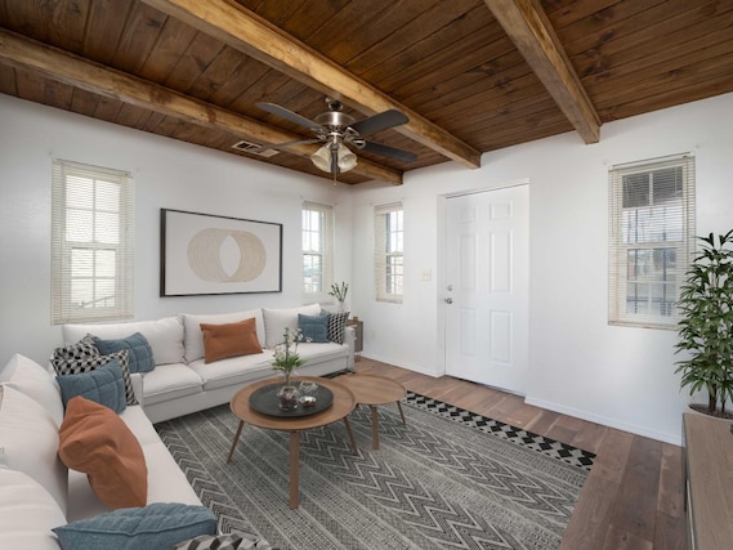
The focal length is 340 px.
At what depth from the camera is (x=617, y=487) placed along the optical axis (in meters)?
2.08

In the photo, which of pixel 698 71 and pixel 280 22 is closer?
pixel 280 22

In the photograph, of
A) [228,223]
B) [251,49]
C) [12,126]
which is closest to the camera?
[251,49]

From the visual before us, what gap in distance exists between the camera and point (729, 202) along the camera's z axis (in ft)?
7.92

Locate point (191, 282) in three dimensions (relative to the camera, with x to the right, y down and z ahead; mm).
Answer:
(-1862, 82, 3692)

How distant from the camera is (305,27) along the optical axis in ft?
6.12

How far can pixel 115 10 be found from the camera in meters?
1.82

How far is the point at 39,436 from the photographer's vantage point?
4.17 ft

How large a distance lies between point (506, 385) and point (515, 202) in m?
1.99

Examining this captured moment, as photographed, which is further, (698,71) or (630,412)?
(630,412)

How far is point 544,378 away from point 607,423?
587 millimetres

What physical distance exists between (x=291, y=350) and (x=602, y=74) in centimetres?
342

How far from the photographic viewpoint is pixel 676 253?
2.66 m

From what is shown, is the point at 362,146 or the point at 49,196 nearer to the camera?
the point at 362,146

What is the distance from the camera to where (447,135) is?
3248 mm

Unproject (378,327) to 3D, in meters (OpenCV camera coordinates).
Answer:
(0.17, 0.76, 4.94)

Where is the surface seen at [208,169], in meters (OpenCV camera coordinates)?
(-1.75, -1.17, 3.83)

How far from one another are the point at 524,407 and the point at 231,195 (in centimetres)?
387

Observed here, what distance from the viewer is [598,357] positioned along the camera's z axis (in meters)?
2.99

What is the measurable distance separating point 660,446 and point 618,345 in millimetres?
771

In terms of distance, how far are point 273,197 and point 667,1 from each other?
3832mm

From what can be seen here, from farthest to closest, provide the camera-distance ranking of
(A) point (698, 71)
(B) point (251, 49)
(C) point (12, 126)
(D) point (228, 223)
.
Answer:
(D) point (228, 223)
(C) point (12, 126)
(A) point (698, 71)
(B) point (251, 49)

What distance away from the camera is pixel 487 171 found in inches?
148
